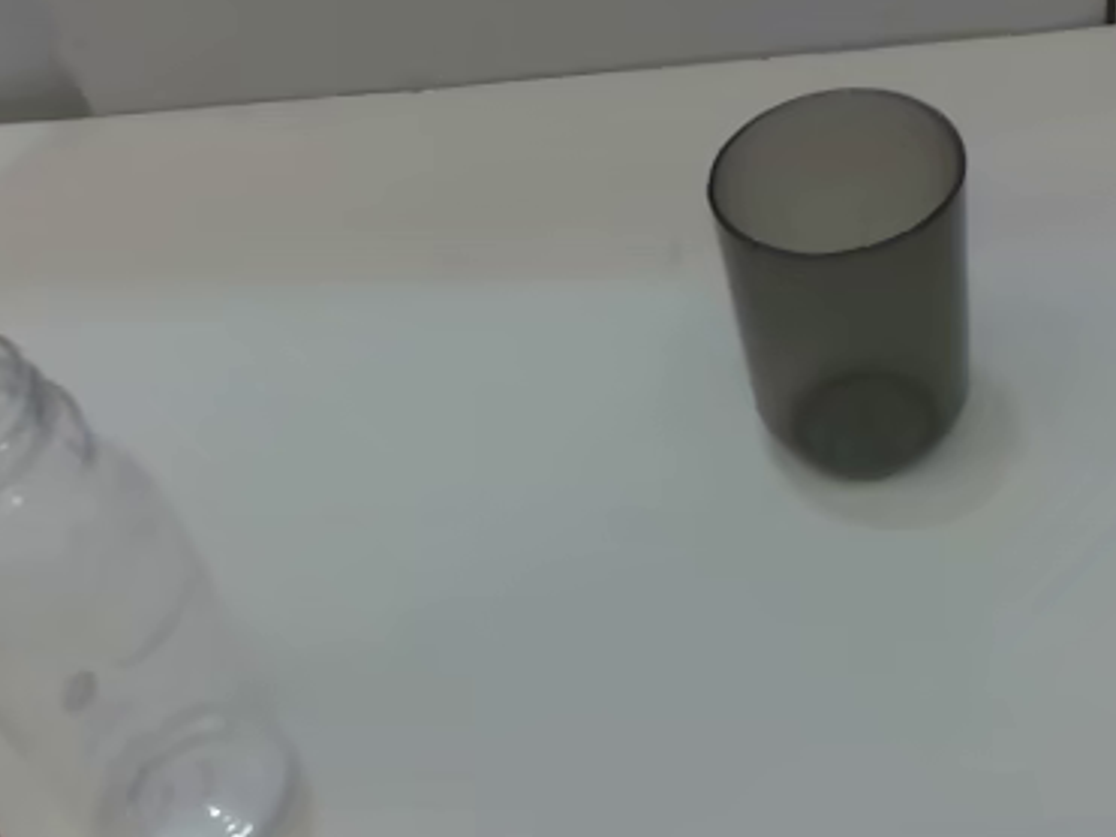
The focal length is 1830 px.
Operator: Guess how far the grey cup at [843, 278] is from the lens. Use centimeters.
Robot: Roughly 48.5 centimeters.
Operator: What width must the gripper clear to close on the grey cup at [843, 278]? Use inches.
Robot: Roughly 2.6 inches.
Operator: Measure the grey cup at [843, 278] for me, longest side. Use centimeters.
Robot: Roughly 11.5 centimeters.
